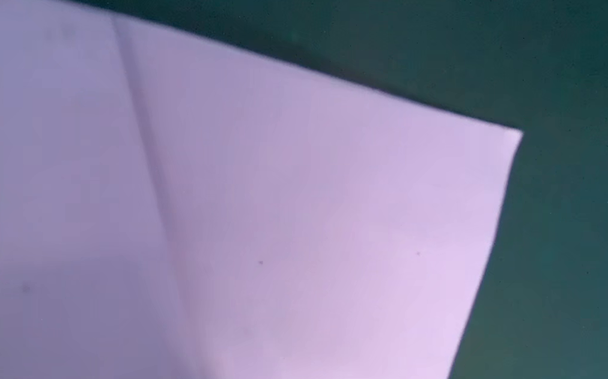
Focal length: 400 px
Question: Check the photo: how much farther is the spot at pixel column 521, row 197 than the spot at pixel column 64, row 232? [mm] Format: JSON
Answer: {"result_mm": 49}

Question: What distance separates the spot at pixel column 205, row 170 from the camera? [mm] Format: JSON
Answer: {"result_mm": 78}

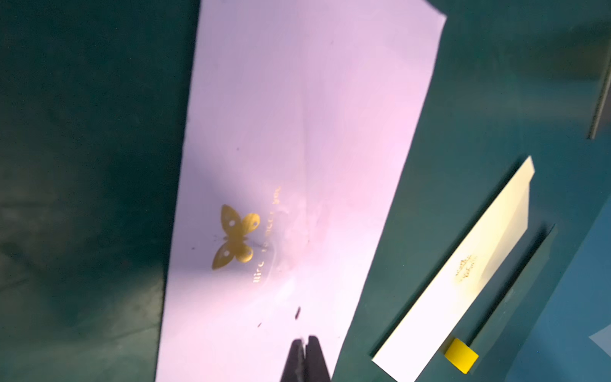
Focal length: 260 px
Question: Check the photo: how much farther is the spot at pixel column 149, row 256 than the spot at pixel column 87, row 95? [mm] Format: JSON
Answer: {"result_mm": 21}

Question: What distance separates the spot at pixel column 189, row 314 from the camera? [mm] Format: JSON
Answer: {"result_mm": 105}

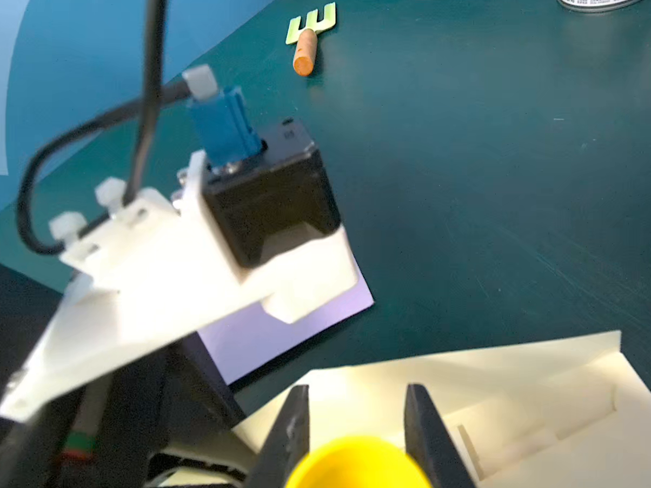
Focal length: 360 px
Question: What distance separates the spot at pixel column 446, row 100 from the camera? [mm] Format: JSON
Answer: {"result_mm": 288}

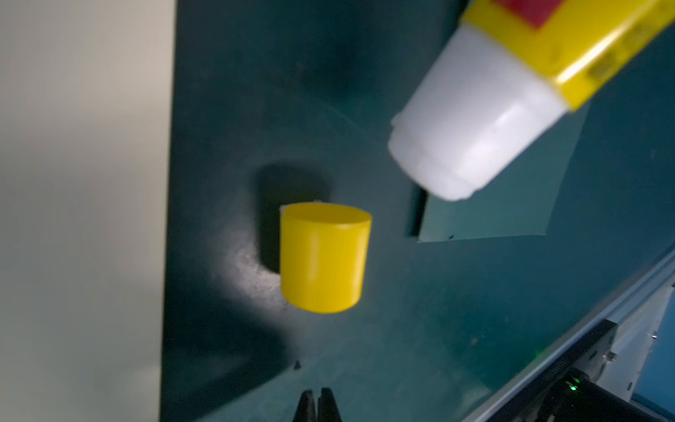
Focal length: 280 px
Question: What distance separates the spot at pixel column 352, row 29 from the camera? [mm] Format: JSON
Answer: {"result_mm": 85}

